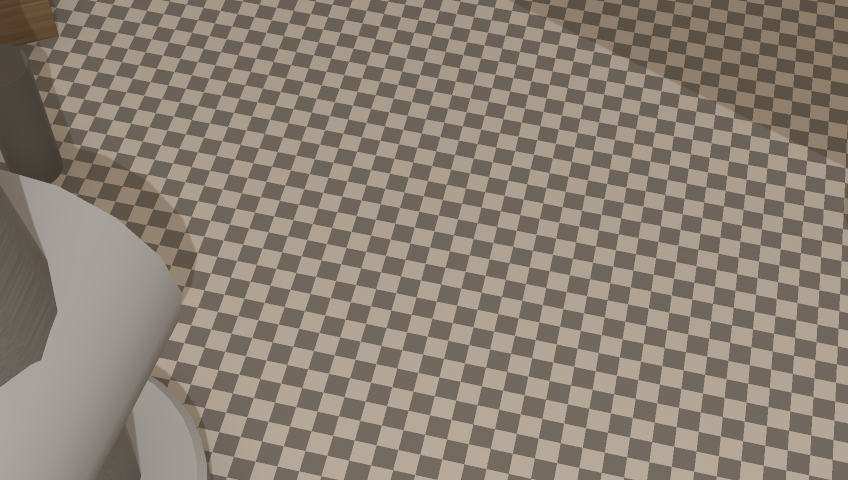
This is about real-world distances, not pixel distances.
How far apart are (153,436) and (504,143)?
0.266 m

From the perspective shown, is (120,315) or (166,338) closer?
(120,315)

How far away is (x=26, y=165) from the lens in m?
0.680

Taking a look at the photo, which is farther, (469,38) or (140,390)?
(469,38)

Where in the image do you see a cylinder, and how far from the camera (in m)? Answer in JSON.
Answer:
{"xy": [25, 121], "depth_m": 0.654}

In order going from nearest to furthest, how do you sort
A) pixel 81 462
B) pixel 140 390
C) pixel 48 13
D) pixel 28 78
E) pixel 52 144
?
pixel 81 462 → pixel 140 390 → pixel 28 78 → pixel 52 144 → pixel 48 13

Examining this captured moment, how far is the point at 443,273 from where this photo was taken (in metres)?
0.672

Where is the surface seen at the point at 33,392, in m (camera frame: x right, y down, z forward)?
(-0.133, 0.052, 0.433)

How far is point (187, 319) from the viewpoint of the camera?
2.139 ft

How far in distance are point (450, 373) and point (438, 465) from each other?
5.0 centimetres

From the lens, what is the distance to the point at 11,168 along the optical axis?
0.686 meters

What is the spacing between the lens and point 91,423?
0.454 meters

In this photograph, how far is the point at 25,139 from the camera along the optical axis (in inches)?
26.13

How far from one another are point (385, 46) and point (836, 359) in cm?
31.5

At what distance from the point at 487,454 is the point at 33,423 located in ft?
0.812

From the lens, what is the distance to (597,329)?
65.4 centimetres

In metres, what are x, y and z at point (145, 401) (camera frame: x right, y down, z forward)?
(-0.128, 0.074, 0.586)

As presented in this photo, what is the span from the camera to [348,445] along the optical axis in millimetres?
614
